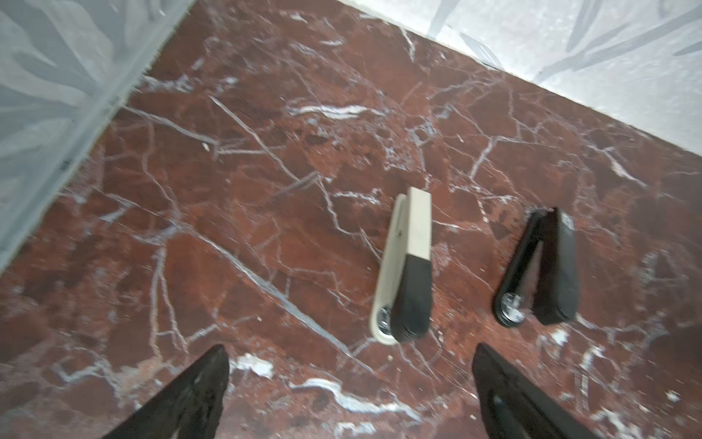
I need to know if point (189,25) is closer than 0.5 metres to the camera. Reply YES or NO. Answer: YES
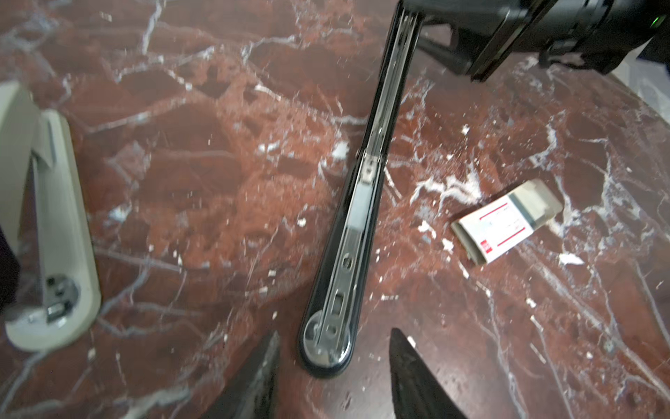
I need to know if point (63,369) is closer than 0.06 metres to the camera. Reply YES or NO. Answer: NO
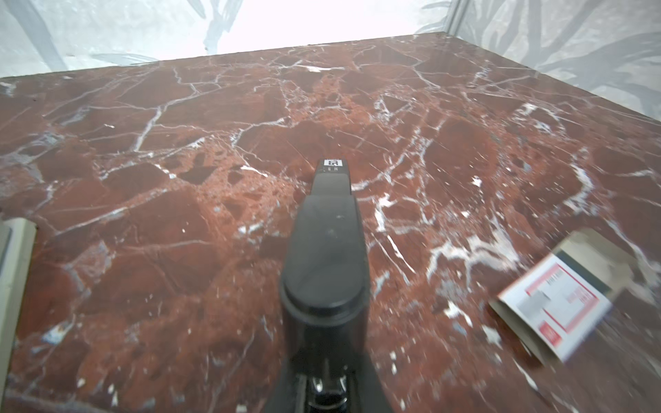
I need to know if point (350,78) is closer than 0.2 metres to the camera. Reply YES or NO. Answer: NO
